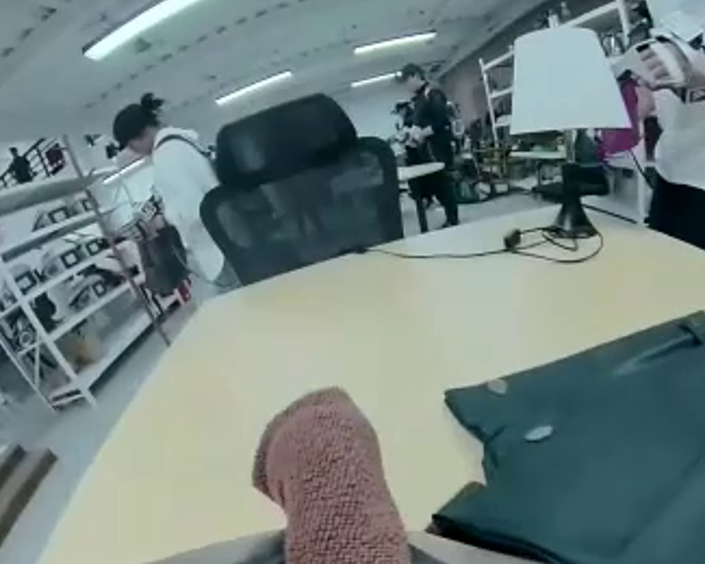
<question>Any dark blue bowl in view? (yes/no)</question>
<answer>No.</answer>
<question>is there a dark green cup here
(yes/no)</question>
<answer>No.</answer>
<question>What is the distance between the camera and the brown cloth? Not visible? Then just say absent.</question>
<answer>6.1 cm.</answer>
